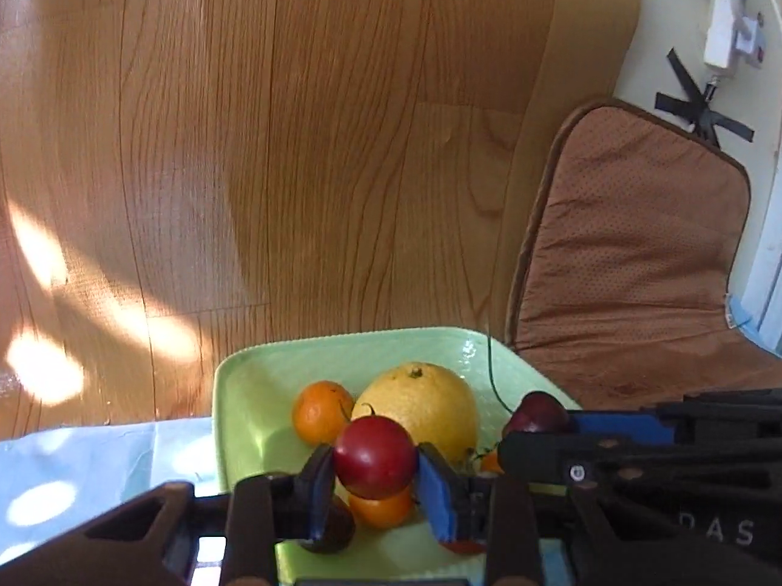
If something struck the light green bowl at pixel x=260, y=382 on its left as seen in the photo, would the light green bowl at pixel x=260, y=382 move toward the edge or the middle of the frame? the middle
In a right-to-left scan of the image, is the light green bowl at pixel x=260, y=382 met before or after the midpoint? after
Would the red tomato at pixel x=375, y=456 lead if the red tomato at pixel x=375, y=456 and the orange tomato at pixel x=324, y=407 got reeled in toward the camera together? yes
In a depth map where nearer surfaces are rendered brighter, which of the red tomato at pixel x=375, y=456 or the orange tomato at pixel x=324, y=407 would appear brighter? the red tomato
